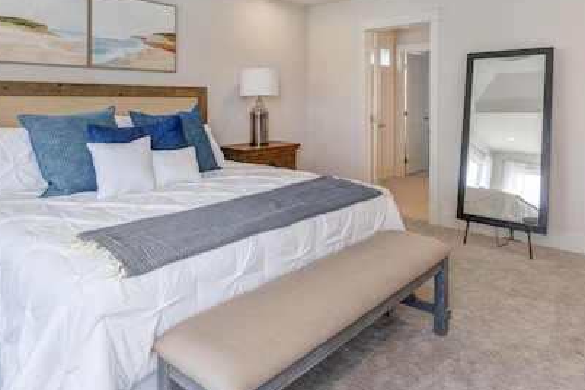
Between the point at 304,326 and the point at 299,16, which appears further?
the point at 299,16

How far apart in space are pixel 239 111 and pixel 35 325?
3359 millimetres

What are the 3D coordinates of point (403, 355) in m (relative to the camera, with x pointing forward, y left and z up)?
(2.30, -0.55, -0.78)

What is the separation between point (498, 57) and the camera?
12.7 ft

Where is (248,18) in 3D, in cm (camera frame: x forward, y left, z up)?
(453, 45, 183)

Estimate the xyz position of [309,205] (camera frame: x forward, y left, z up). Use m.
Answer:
(2.28, -0.09, -0.05)

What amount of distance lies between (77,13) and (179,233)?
237 cm

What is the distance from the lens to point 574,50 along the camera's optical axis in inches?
139

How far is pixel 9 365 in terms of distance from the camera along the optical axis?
1.70 metres

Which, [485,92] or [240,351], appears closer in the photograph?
[240,351]

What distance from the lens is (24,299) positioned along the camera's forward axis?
1607 mm

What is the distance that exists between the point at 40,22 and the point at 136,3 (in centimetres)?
77

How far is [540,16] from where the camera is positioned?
3.64 m

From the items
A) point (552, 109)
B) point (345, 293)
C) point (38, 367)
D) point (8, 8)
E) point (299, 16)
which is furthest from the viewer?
point (299, 16)

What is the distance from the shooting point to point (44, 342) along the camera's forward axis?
4.65 feet

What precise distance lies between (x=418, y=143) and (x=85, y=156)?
620 cm

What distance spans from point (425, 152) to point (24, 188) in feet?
21.8

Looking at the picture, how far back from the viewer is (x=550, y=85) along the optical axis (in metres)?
3.57

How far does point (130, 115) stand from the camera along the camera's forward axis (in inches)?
131

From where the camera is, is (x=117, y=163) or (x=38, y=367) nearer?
(x=38, y=367)

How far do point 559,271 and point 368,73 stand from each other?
2732 millimetres

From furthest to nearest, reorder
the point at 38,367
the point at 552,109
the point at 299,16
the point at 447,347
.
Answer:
1. the point at 299,16
2. the point at 552,109
3. the point at 447,347
4. the point at 38,367

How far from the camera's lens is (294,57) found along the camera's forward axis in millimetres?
5162
